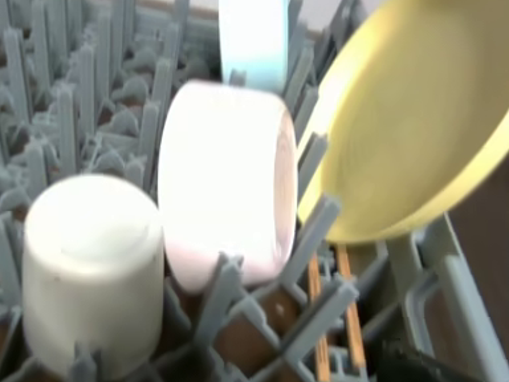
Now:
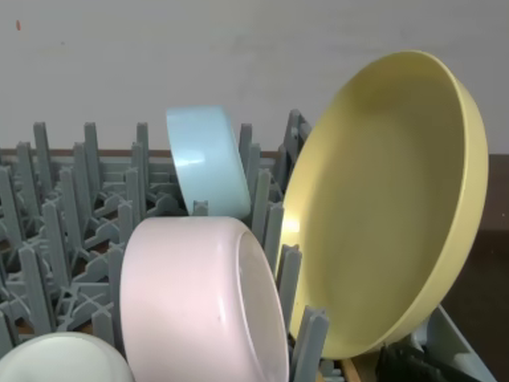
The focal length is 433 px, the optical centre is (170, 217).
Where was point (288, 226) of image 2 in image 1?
[319, 112]
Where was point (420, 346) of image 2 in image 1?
[415, 245]
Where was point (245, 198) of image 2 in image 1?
[283, 75]
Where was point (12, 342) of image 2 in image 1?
[47, 178]
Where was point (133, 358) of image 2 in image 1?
[164, 209]
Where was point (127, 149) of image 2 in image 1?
[165, 0]
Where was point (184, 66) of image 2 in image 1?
out of view
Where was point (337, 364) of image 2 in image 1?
[332, 246]
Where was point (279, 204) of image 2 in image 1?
[314, 89]
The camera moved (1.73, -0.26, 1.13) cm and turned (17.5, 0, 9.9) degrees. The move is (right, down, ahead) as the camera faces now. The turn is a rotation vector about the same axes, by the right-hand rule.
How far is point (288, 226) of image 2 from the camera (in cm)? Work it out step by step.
Same point in image 1: (319, 112)
Lens distortion: small
With the camera's turn undone = (319, 112) rotated by (-17.5, 0, -9.9) degrees = (306, 223)
Parallax in x = 306 − 288 = 18 px
Pixels from centre = 306 − 170 = 136 px
Depth = (focal length × move right − pixels from centre × move ahead) ÷ parallax = (433 × 1.73 − 136 × 1.13) ÷ 18 = (749.09 − 153.68) ÷ 18 = 595.41 ÷ 18 = 33.1 cm
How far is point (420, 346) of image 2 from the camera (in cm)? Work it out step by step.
Same point in image 1: (415, 245)
Lens distortion: small
With the camera's turn undone = (415, 245) rotated by (-17.5, 0, -9.9) degrees = (441, 337)
Parallax in x = 441 − 420 = 21 px
Pixels from centre = 441 − 170 = 271 px
Depth = (focal length × move right − pixels from centre × move ahead) ÷ parallax = (433 × 1.73 − 271 × 1.13) ÷ 21 = (749.09 − 306.23) ÷ 21 = 442.86 ÷ 21 = 21.1 cm
